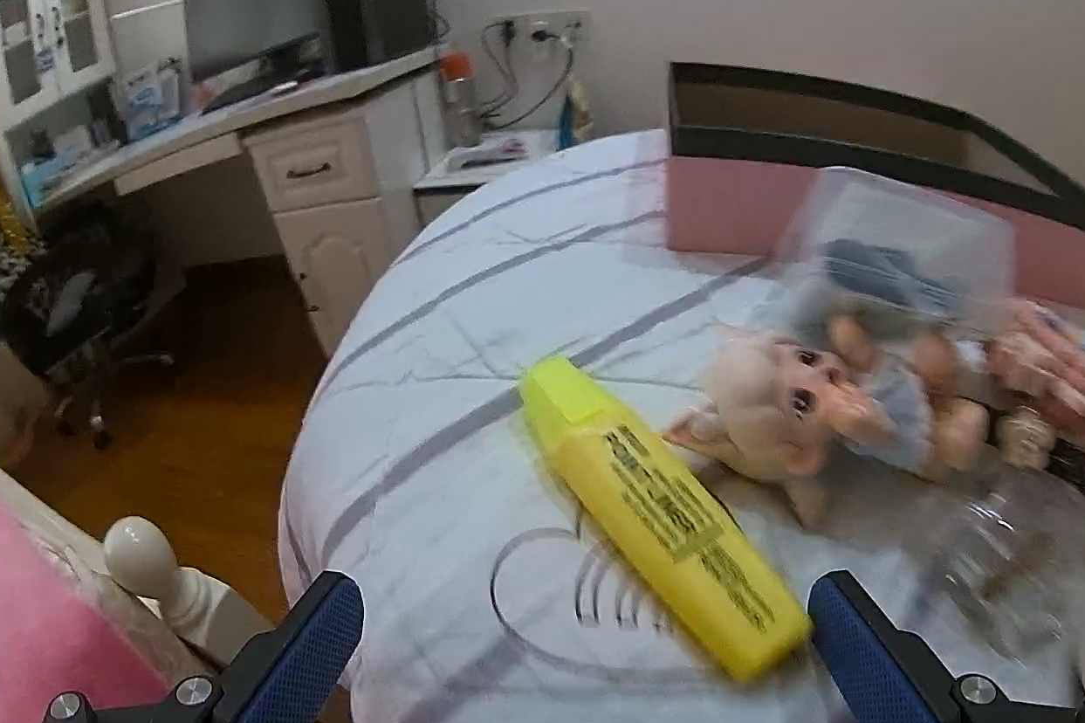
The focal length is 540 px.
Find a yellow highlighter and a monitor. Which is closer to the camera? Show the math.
Yellow highlighter: at (644, 498), depth ≈ 12.2 cm
Monitor: at (256, 20), depth ≈ 95.8 cm
Compare the depths: 12.2 < 95.8
Closer to the camera: yellow highlighter
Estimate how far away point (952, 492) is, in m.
0.126
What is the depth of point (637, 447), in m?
0.131
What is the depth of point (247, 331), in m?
1.530
